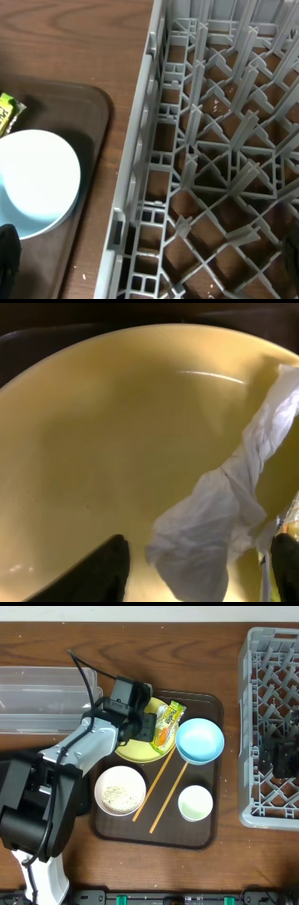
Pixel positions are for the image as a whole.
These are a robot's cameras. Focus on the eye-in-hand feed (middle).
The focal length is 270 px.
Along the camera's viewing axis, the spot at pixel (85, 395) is 0.108 m out.
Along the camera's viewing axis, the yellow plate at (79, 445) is 0.116 m out.
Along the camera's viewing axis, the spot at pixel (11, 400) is 0.100 m out.
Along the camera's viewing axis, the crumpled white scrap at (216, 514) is 0.087 m out.
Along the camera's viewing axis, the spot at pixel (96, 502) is 0.117 m out.
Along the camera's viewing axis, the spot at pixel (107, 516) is 0.117 m out.
